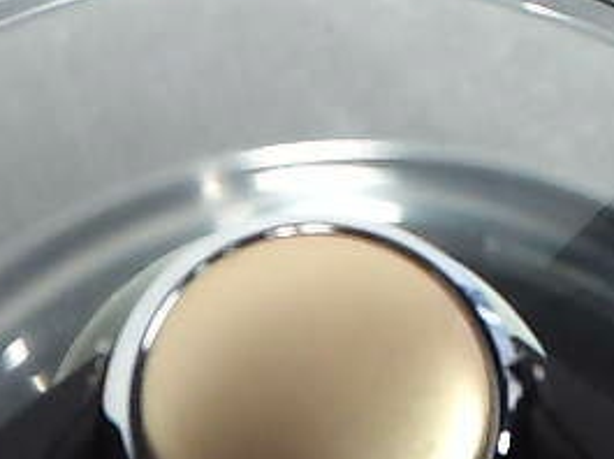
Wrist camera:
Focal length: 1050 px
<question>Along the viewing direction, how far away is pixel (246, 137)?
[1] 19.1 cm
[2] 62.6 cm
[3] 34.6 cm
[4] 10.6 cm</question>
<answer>[1]</answer>
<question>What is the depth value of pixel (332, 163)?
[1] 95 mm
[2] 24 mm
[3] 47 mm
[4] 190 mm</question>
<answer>[4]</answer>
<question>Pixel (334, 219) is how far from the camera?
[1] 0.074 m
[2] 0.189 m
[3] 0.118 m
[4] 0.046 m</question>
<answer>[3]</answer>
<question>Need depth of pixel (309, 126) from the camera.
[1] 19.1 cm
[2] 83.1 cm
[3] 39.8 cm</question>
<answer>[1]</answer>
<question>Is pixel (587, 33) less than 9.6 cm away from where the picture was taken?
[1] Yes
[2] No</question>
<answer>[2]</answer>
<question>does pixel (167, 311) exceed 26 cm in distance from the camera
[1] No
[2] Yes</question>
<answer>[1]</answer>
